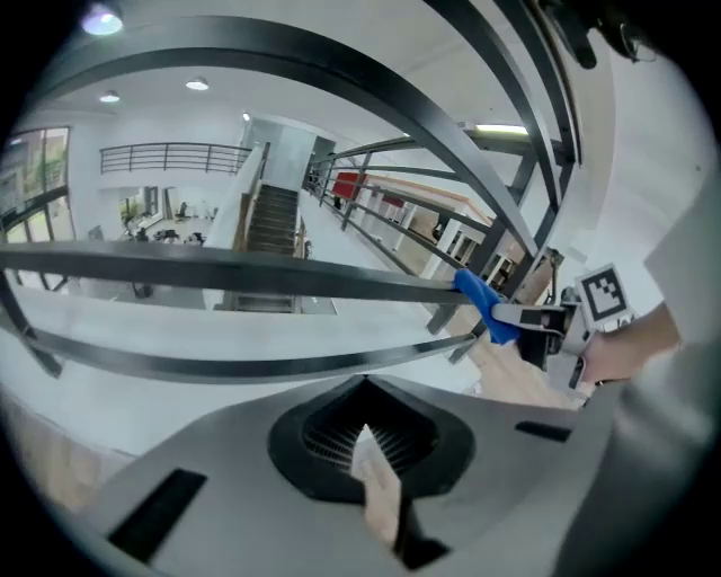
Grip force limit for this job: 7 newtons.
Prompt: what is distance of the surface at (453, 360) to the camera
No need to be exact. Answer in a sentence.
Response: The surface at (453, 360) appears at a camera distance of 2 feet.

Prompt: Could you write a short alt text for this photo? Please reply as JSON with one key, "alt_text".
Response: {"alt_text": "Fisheye view past dark metal railings into a bright white interior with a staircase, and a hand holding a device beside a blue cloth."}

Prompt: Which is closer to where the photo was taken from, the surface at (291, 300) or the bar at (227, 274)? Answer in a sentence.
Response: Depth-wise, of the surface at (291, 300) and the bar at (227, 274), the nearer is the bar at (227, 274).

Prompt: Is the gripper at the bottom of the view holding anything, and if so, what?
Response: Nothing that can be seen

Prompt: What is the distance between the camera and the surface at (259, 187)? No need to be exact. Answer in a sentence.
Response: Looking through the camera, the surface at (259, 187) is about 14 feet away.

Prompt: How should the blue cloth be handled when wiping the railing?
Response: Hold it firmly and slide it along the rail with light, even pressure.

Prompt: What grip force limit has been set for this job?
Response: The grip force limit is set to 7 newtons.

